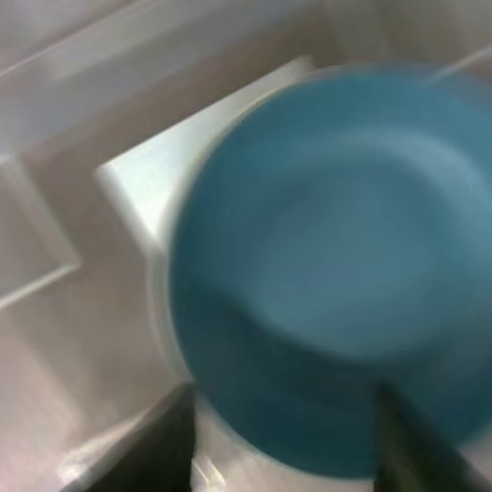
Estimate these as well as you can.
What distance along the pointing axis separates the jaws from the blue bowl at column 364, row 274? 16.3 centimetres
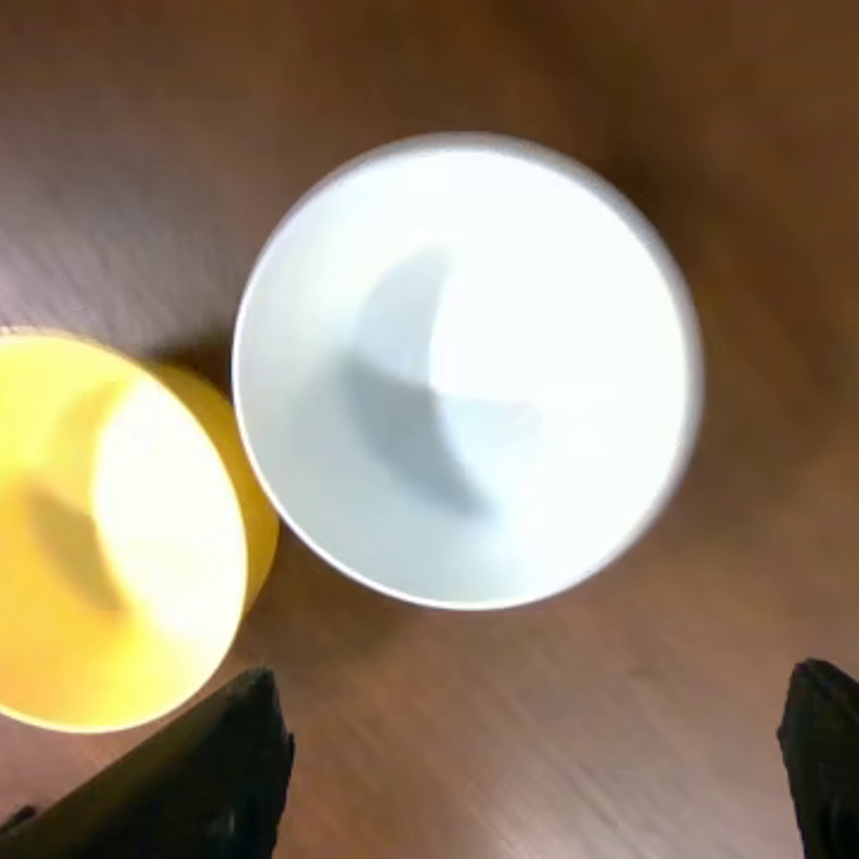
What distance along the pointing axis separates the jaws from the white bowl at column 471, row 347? 15.7 centimetres
